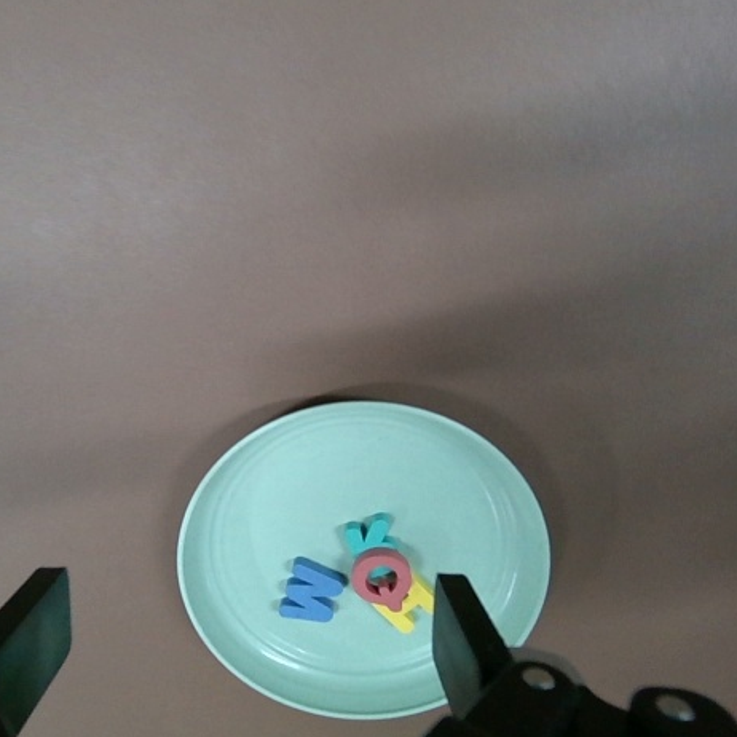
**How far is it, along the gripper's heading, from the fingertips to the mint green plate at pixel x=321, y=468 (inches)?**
7.0 in.

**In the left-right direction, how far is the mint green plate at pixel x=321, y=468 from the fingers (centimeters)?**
Right: 2.6 cm.

